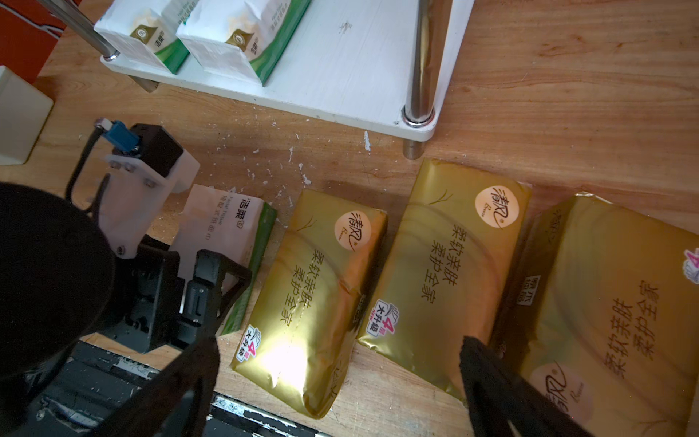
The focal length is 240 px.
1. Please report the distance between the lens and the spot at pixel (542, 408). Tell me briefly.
Looking through the camera, the spot at pixel (542, 408) is about 6.4 cm away.
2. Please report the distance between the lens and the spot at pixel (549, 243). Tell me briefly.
Looking through the camera, the spot at pixel (549, 243) is about 19.0 cm away.
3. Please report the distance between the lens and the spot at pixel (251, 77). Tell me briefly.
Looking through the camera, the spot at pixel (251, 77) is about 27.6 cm away.
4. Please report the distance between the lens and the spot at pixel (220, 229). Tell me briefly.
Looking through the camera, the spot at pixel (220, 229) is about 24.7 cm away.
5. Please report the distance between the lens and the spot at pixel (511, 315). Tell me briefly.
Looking through the camera, the spot at pixel (511, 315) is about 20.0 cm away.
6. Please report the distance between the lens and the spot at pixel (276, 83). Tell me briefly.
Looking through the camera, the spot at pixel (276, 83) is about 28.4 cm away.
